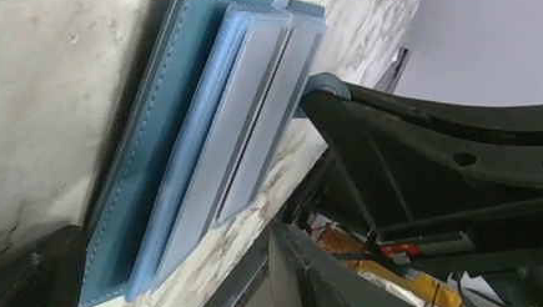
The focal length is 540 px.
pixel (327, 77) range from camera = 277 millimeters
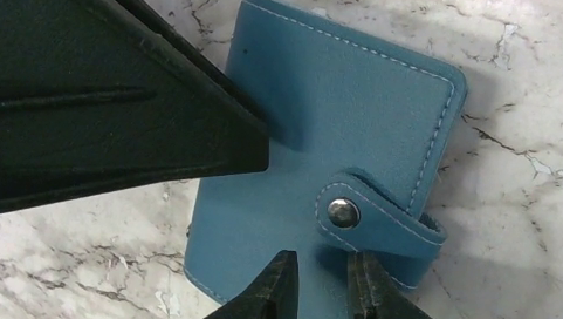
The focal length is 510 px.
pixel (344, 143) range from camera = 145 millimeters
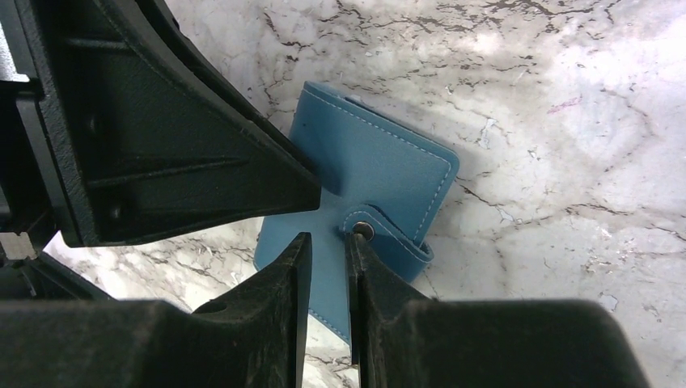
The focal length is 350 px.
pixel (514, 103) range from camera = 131 millimeters
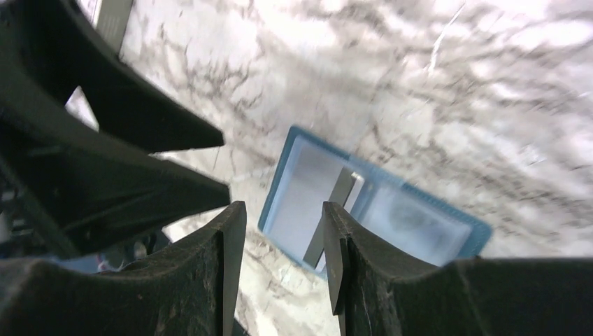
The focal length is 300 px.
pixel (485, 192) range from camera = 178 millimeters
